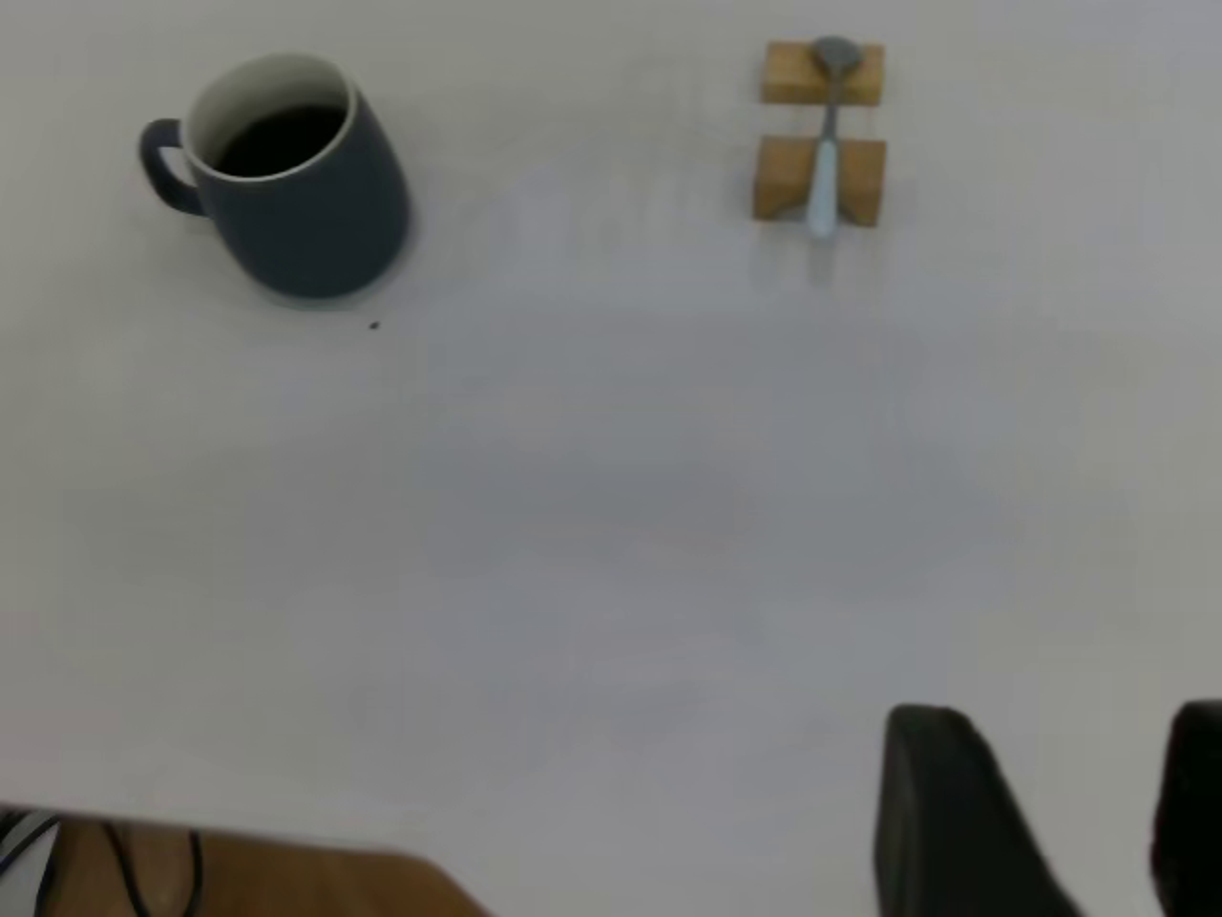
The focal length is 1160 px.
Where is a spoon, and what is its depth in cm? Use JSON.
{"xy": [825, 161], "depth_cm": 54.1}
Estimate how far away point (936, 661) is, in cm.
46.8
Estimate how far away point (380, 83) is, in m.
0.644
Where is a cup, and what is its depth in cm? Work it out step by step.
Position in the image: (316, 201)
Edge pixels: (219, 232), (379, 125)
Span in the image = sqrt((379 - 219)^2 + (232 - 125)^2) = 192 px
True span ≈ 9.0 cm
Depth = focal length * true span / span in the image = 1160 * 9.0 / 192 = 54.4 cm
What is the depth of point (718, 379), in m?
0.538
